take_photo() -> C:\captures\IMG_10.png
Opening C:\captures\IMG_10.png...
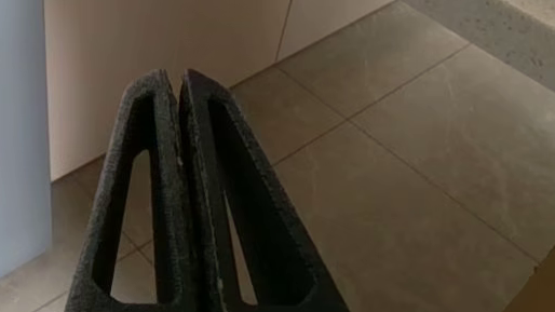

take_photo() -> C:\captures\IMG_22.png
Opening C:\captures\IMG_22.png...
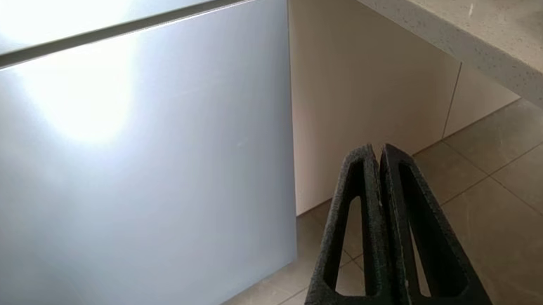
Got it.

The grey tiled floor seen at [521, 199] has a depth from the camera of 1.36 m.
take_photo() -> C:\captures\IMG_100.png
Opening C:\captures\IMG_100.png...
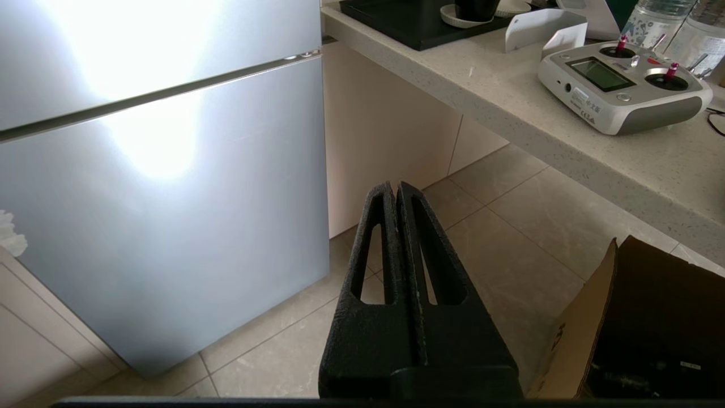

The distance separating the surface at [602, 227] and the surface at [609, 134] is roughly 1.19 m.
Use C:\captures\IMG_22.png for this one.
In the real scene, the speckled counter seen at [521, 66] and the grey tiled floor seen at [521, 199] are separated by 1.05 m, point to point.
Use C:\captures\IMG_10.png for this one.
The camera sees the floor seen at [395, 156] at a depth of 1.56 m.
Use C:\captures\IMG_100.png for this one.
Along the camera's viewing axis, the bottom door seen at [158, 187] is 0.70 m out.
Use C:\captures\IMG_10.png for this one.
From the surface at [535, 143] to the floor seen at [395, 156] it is 0.31 m.
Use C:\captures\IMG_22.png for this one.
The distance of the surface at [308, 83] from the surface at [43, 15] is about 0.54 m.
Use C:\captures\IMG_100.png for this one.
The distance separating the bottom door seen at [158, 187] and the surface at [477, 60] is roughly 0.62 m.
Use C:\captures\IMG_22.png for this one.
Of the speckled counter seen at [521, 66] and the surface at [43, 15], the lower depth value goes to the speckled counter seen at [521, 66].
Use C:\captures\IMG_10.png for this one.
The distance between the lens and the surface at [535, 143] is 1.65 m.
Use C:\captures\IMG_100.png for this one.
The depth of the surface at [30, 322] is 0.80 m.
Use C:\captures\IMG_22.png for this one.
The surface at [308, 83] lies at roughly 1.02 m from the camera.
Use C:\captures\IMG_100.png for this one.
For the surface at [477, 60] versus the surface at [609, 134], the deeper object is the surface at [477, 60].
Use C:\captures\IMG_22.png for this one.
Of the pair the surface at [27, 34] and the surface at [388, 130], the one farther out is the surface at [388, 130].
